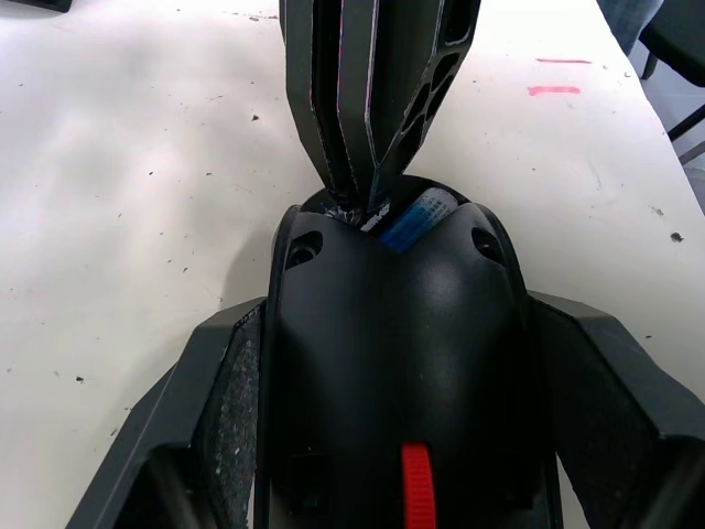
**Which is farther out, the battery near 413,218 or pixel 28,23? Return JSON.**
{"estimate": "pixel 28,23"}

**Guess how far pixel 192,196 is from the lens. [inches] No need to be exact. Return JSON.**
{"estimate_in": 5}

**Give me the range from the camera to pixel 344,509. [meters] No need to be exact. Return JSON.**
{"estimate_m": 0.07}

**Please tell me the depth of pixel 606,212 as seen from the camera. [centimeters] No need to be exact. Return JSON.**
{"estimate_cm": 14}

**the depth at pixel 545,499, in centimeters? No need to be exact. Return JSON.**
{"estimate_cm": 7}

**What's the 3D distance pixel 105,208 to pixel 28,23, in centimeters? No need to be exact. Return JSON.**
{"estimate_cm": 12}

